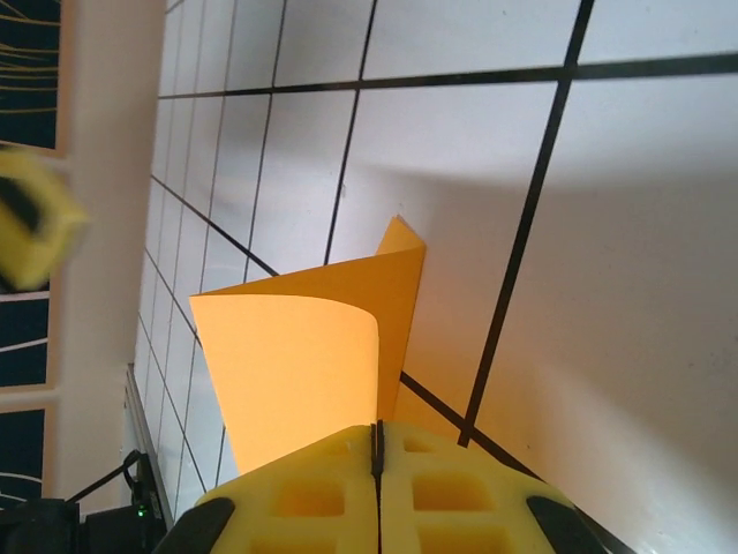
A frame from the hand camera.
How much reach is still needed along the approach axis to get level with the paper at (x=301, y=358)? (Unit: inches) Number only. 1.5
how far left or right do the fingers have to go to be in line with the paper at (x=301, y=358)
(Unit: inches) Number only. Positive means left. 0.8
